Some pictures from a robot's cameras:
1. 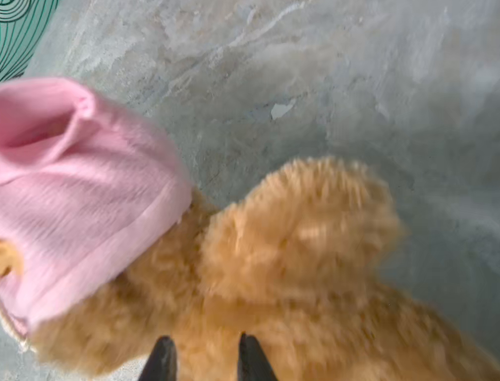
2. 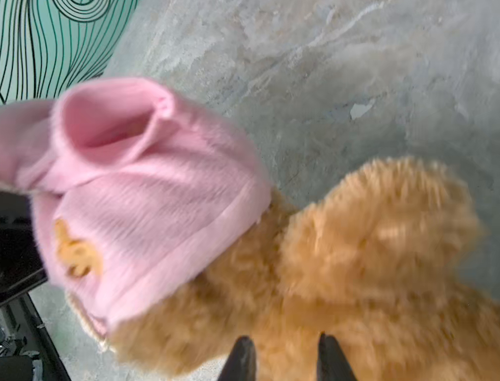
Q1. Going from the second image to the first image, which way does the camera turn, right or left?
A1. right

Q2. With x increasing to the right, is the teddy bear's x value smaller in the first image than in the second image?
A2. yes

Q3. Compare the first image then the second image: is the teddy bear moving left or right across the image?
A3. right

